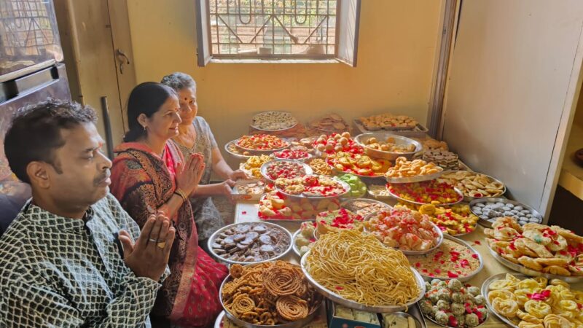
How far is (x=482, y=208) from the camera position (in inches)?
126

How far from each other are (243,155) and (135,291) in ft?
8.26

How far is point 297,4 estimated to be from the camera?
4879mm

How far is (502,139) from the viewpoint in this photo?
3.70m

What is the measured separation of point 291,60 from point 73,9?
7.98 feet

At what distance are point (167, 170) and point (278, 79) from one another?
2631mm

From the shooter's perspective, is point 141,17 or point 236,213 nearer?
point 236,213

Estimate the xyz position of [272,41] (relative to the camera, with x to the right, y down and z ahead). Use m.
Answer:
(-0.23, -1.48, 4.98)

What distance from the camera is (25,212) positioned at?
161 centimetres

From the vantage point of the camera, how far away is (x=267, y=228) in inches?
114

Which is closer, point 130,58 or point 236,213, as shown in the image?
point 236,213

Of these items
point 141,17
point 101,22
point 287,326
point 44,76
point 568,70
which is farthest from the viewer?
point 141,17

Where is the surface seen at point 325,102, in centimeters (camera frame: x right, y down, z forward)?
(43, -78, 518)

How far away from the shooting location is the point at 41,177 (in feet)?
5.13

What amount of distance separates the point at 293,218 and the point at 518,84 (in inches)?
87.7

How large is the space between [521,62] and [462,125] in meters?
1.11

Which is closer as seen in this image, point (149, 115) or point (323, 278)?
point (323, 278)

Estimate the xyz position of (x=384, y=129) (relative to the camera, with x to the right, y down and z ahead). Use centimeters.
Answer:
(105, -39, 461)

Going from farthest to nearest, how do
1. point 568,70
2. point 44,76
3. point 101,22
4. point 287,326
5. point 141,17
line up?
point 141,17 → point 101,22 → point 568,70 → point 44,76 → point 287,326

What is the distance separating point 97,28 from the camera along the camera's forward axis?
372 centimetres

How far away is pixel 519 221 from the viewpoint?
9.88 ft

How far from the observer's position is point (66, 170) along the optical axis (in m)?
1.58

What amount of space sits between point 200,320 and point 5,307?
1271mm
